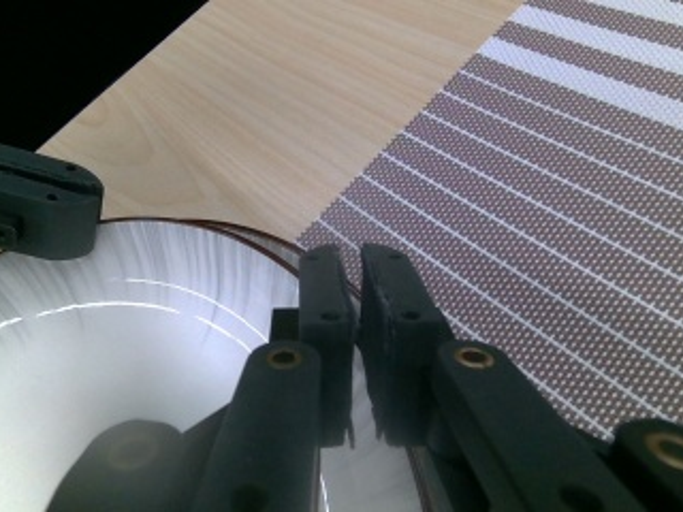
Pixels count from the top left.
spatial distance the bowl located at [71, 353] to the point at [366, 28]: 19.4 cm
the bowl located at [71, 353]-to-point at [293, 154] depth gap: 4.4 cm
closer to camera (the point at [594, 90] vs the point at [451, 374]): The point at [451, 374]
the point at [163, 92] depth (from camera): 24.2 cm
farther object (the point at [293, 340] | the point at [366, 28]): The point at [366, 28]
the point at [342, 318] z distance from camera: 7.7 cm
